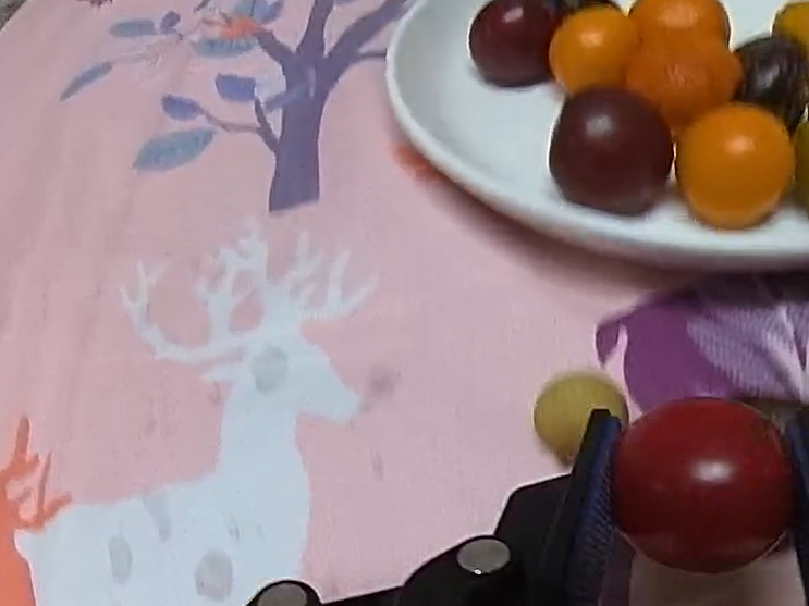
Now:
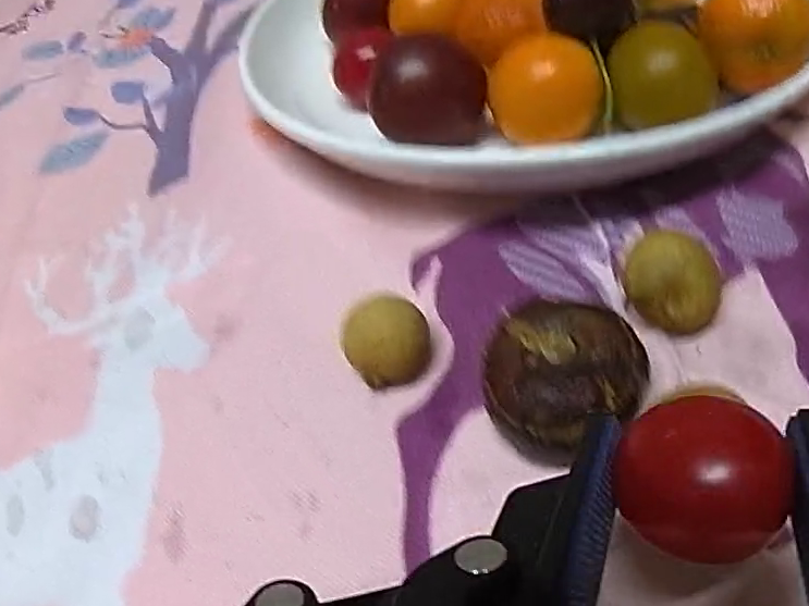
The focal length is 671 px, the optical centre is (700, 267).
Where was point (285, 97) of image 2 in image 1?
[438, 127]
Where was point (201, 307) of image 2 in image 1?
[349, 353]
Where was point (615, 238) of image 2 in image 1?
[800, 325]
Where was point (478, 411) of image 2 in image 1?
hidden
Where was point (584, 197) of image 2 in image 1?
[767, 279]
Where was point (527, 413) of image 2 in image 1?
hidden
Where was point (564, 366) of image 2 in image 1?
hidden
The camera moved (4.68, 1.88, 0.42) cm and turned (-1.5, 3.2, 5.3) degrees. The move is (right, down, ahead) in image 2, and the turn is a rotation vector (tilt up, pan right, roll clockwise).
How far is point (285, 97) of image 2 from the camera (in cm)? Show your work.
In image 1: (438, 127)
Lens distortion: too large to triangulate
Depth by eye: about 21.5 cm
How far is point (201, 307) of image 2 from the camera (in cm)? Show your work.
In image 1: (349, 353)
Lens distortion: too large to triangulate
Depth by eye: about 17.2 cm
